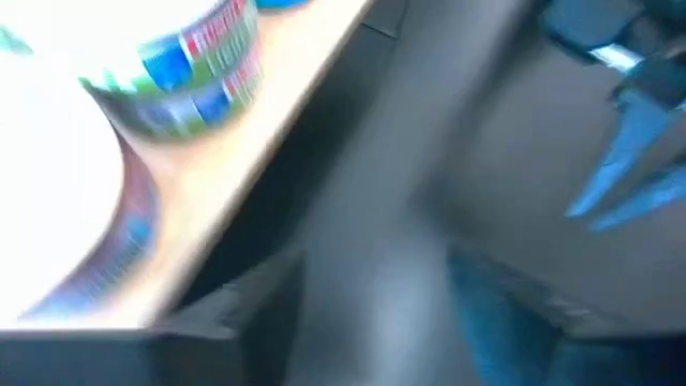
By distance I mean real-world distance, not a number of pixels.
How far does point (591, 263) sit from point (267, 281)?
0.361 meters

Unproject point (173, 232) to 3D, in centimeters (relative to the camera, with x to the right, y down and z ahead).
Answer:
(-7.7, 1.6, 15.4)

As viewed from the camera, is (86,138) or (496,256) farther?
(496,256)

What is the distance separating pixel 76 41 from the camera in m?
0.108

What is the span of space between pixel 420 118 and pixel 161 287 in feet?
0.948

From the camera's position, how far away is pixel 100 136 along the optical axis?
121mm

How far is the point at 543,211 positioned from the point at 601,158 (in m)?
0.101

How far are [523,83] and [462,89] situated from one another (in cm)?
7.5

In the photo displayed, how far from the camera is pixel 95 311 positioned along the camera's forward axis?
14.0 centimetres

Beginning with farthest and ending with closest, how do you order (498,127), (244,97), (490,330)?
(498,127) > (244,97) > (490,330)

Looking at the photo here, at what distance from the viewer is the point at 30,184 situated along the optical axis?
4.49 inches

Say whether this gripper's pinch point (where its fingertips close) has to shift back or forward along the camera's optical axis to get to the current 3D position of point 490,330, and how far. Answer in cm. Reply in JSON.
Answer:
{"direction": "back", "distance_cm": 2.9}

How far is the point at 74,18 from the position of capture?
0.362ft

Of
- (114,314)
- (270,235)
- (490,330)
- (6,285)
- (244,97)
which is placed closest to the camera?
(490,330)

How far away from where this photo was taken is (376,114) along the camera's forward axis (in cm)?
35.4

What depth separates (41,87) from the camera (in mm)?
123

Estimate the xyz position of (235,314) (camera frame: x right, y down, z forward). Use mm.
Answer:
(-20, 21, 62)

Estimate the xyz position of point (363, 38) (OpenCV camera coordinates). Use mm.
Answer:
(20, -176, 383)

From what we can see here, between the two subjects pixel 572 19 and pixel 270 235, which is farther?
pixel 270 235

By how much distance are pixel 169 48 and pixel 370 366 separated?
0.860ft

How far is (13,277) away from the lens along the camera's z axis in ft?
0.348

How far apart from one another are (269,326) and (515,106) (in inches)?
15.16

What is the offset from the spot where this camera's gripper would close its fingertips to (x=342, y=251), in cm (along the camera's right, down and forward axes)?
(-1.3, 2.9, 19.8)

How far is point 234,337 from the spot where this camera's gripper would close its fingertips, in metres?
0.061

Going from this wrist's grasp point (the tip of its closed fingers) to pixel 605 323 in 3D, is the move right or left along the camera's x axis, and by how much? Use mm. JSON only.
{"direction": "right", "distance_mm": 35}

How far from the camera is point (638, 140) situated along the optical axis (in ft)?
0.584

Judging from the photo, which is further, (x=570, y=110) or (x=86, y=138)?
(x=570, y=110)
